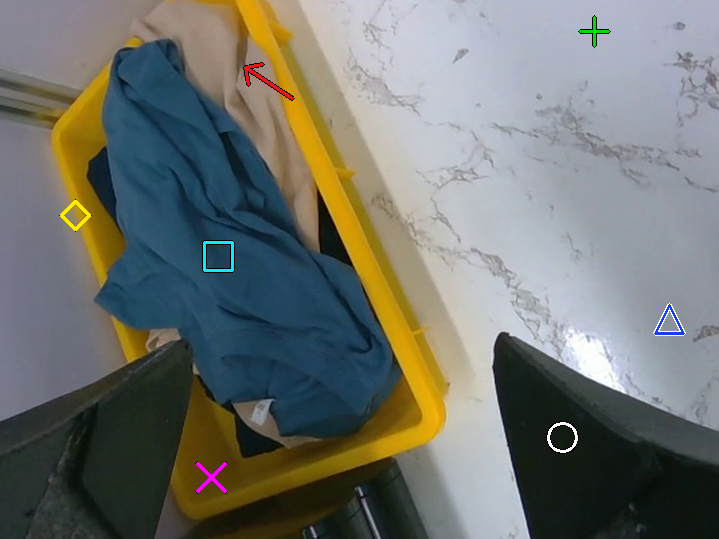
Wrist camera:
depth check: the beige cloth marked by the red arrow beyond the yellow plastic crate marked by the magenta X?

no

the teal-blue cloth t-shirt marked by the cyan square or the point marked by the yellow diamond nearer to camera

The nearer one is the teal-blue cloth t-shirt marked by the cyan square.

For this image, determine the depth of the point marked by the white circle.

That's 10.2 centimetres.

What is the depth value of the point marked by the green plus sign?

It's roughly 32.0 centimetres from the lens.

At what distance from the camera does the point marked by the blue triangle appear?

30.5 centimetres or so.

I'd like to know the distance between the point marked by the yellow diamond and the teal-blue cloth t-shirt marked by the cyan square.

Close to 21.0 centimetres.

